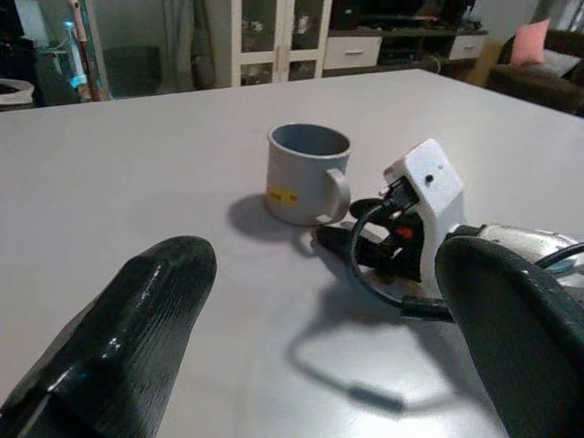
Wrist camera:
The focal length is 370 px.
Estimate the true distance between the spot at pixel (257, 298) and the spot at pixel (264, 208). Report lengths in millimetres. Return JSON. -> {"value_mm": 125}
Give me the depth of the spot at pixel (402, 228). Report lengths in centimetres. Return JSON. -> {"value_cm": 29}
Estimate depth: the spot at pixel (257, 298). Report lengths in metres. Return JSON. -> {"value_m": 0.29}
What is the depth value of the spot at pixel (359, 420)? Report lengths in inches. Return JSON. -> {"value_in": 9}
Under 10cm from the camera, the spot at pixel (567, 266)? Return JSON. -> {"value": false}
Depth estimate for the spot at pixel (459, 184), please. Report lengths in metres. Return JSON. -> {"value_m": 0.29}
